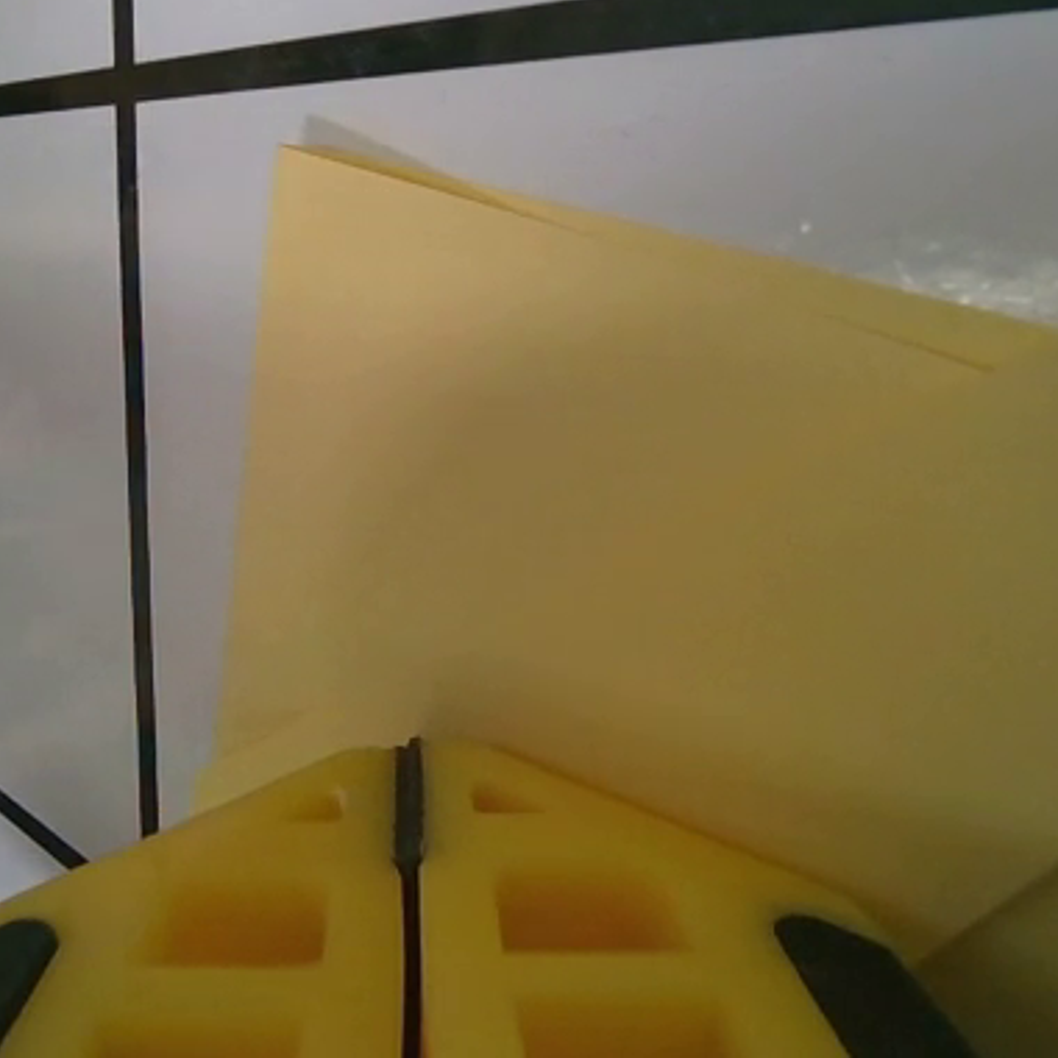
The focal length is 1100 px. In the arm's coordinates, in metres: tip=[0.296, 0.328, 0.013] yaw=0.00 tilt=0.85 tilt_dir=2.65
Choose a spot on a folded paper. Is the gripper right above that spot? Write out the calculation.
Folded paper: pixel (697, 558)
Spot straight below the gripper: (443, 793)
Gap right in the picture ≈ 0.025 m
Gap up in the picture ≈ 0.025 m
Picture right, in the arm's axes = (cos(yaw), sin(yaw)) = (cos(0.00), sin(0.00)) = (1.000, 0.000)
Picture up, in the arm's axes = (-sin(yaw), cos(yaw)) = (0.000, 1.000)
Move = gap right * picture right + gap up * picture up = 0.025 * (1.000, 0.000) + 0.025 * (0.000, 1.000) = (0.025, 0.025) m
New position = tip + move = (0.296, 0.328) + (0.025, 0.025) = (0.321, 0.353) m
Distance to move = sqrt(0.025^2 + 0.025^2) = 0.035 m
Lined up (within 0.02 m)? 0.035 >= 0.02, so no
